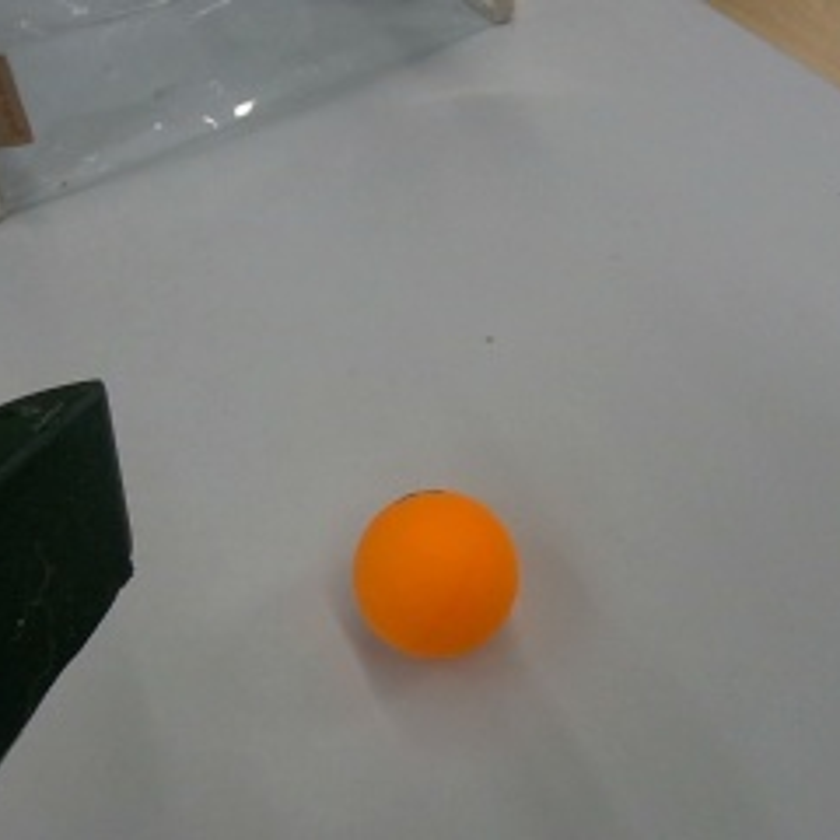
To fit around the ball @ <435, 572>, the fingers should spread 4 cm.
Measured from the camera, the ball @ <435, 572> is 17 cm away.
